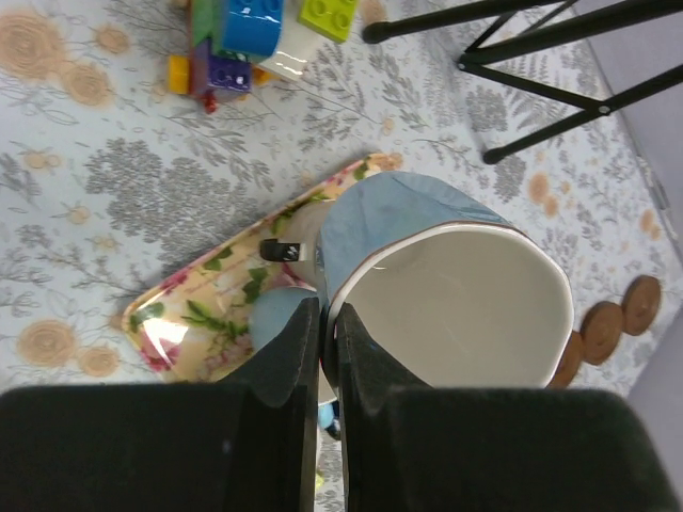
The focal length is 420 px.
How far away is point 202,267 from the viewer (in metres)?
0.371

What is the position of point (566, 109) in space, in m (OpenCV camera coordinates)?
(0.312, -0.202, 0.556)

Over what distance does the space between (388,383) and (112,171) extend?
324 mm

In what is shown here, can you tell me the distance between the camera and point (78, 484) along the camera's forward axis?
0.029 m

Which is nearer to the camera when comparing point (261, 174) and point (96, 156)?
point (96, 156)

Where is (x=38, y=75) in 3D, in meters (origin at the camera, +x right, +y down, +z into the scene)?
(-0.210, -0.132, 0.296)

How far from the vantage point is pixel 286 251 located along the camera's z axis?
1.070ft

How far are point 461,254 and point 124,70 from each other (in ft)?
0.977

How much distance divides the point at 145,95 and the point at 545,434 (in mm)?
368

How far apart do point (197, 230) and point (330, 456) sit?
0.987ft

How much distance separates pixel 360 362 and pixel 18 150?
1.077 ft

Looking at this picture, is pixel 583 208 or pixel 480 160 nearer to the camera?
pixel 480 160

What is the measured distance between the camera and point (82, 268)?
331mm

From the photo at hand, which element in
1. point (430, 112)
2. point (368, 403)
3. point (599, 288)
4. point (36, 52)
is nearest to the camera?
point (368, 403)

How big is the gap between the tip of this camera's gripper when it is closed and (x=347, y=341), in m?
0.046

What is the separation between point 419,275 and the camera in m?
0.190

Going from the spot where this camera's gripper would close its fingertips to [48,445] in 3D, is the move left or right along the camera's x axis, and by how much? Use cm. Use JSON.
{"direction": "left", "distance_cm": 2.0}

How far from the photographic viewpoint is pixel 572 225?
60.8cm

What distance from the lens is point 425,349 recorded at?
18.1cm

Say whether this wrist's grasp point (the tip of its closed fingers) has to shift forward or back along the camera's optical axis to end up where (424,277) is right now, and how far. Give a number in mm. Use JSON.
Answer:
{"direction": "forward", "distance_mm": 40}

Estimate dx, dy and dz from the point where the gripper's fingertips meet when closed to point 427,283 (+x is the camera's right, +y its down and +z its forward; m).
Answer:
(0.044, -0.008, 0.038)

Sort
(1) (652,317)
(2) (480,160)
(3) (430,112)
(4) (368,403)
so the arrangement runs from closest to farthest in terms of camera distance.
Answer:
(4) (368,403)
(3) (430,112)
(2) (480,160)
(1) (652,317)

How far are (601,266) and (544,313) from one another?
633mm

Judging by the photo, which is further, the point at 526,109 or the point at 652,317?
the point at 652,317

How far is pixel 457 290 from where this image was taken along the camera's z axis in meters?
0.177

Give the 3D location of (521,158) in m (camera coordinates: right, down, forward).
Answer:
(0.241, -0.130, 0.533)

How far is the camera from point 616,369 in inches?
29.42
